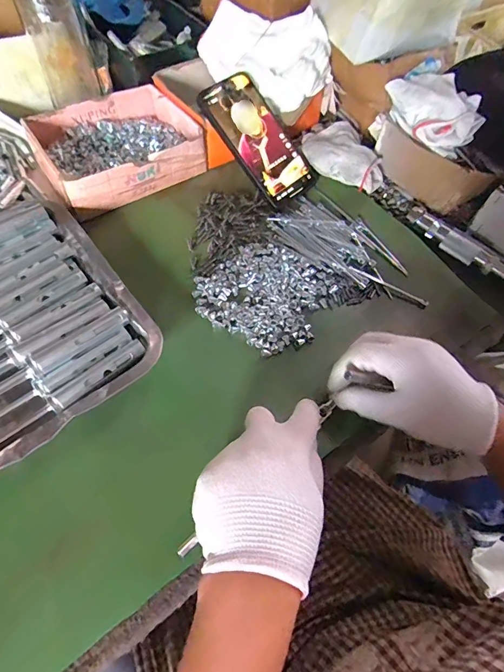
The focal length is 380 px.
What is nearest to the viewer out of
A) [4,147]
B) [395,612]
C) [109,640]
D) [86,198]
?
[109,640]

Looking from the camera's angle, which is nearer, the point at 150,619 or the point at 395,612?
the point at 150,619

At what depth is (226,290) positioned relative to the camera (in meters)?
0.396

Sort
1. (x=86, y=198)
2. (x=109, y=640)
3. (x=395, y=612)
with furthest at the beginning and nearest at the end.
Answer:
(x=86, y=198) > (x=395, y=612) > (x=109, y=640)

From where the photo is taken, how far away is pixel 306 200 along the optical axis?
0.466m

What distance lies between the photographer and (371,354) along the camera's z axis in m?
0.299

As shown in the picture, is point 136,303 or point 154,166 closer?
point 136,303

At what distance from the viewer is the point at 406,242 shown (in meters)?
0.432

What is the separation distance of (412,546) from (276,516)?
0.812 feet

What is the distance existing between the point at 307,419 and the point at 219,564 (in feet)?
0.380

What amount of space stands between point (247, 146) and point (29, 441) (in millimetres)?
374

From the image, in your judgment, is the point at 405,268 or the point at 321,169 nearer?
the point at 405,268

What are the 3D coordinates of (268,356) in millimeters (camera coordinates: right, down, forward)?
(16, 20, 365)

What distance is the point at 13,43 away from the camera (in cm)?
45.4

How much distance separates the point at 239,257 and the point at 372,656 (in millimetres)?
359

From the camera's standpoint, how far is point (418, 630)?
274 millimetres

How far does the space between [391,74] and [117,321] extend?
40.9 centimetres

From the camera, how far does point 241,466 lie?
0.246 meters

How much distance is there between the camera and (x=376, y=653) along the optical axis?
269 millimetres

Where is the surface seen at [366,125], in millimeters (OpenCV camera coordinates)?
(151, -276, 501)

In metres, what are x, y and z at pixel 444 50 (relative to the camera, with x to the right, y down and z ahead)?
(0.231, -0.343, 0.458)

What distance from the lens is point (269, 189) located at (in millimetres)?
451

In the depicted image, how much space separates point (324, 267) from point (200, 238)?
0.141 metres
